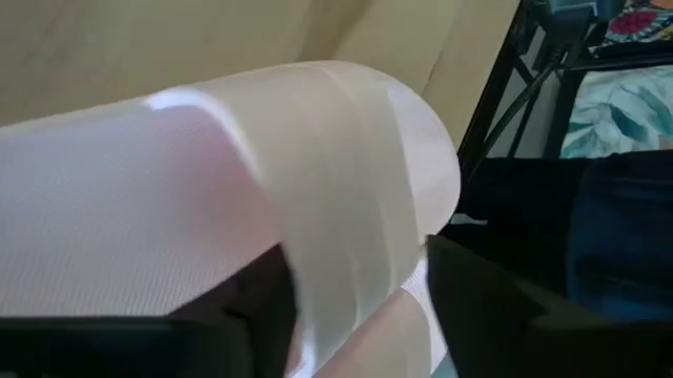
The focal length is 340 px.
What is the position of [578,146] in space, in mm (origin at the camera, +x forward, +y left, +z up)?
(1825, -1298, 246)

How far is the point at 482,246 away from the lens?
71.4 centimetres

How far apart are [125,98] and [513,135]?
199.7cm

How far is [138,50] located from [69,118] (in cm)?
2.9

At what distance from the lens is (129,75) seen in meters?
0.107

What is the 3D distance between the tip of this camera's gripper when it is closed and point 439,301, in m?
0.026

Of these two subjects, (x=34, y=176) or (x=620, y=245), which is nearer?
(x=34, y=176)

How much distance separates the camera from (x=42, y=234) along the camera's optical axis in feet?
0.315

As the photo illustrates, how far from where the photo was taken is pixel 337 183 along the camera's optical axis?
9.8cm

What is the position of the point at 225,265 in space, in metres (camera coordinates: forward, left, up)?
(0.123, 0.041, -0.026)

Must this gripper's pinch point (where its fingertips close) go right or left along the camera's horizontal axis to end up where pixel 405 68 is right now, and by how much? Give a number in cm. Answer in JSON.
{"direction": "right", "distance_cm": 2.5}

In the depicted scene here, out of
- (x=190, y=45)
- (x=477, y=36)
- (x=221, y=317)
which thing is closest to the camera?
(x=221, y=317)

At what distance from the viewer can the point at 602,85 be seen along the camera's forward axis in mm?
1805

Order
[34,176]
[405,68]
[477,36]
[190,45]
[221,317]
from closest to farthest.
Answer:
[221,317]
[34,176]
[190,45]
[405,68]
[477,36]

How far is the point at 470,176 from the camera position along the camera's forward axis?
0.232 metres

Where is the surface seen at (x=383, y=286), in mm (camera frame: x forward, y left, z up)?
(121, -16, -34)

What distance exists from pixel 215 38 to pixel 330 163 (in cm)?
6.7

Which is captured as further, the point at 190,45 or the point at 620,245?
the point at 620,245

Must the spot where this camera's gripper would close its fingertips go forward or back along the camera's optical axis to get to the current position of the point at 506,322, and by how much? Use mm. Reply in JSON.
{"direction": "back", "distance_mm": 45}

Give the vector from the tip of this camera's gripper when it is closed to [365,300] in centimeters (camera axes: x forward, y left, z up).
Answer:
(0.4, 0.1, -1.7)

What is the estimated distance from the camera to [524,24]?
9.14 inches

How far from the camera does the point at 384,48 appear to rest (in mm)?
169

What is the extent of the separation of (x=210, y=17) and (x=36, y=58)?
0.172ft

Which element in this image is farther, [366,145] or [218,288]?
[366,145]

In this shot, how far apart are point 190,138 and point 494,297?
10.0 centimetres

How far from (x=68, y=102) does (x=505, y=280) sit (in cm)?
12.6

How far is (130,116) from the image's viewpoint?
0.106 meters
